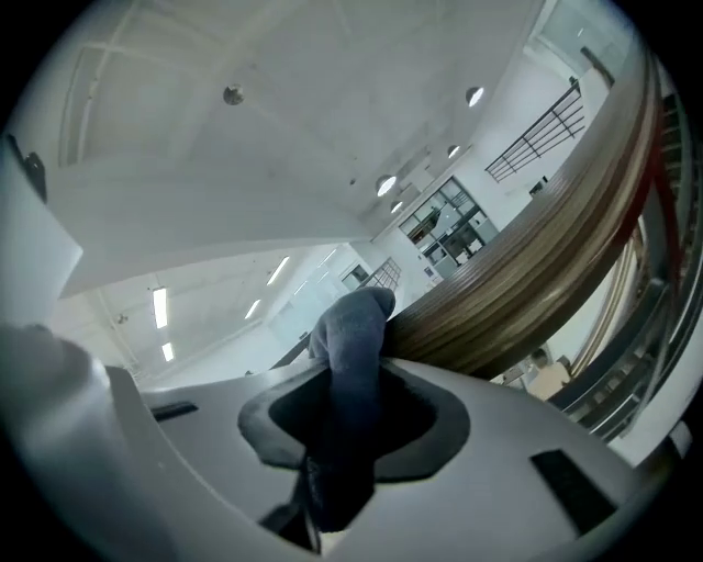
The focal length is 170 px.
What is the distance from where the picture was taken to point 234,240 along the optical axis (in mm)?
1577

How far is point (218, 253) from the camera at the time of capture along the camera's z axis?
1.45 meters

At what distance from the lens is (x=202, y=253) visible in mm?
1269

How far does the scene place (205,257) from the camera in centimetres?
134.3
